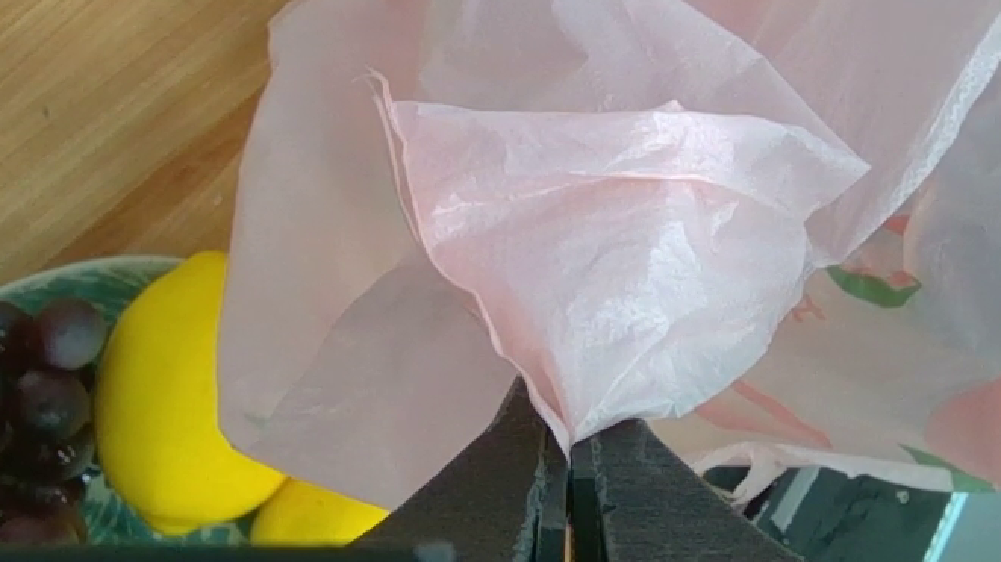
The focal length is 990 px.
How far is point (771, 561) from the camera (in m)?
0.08
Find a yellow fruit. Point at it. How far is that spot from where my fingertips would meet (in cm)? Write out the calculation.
Where the fingertips would meet: pixel (572, 372), depth ≈ 14.9 cm
Yellow fruit: pixel (182, 477), depth ≈ 29.1 cm
Forward = object depth - fingertip depth = 29.1 - 14.9 = 14.2 cm
Right of the fingertips ≈ -11.7 cm
Down from the fingertips ≈ 5.0 cm
Total distance = sqrt(forward^2 + right^2 + down^2) = sqrt(14.2^2 + (-11.7)^2 + 5.0^2) = 19.1 cm
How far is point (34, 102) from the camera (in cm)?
33.8
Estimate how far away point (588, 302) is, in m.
0.11
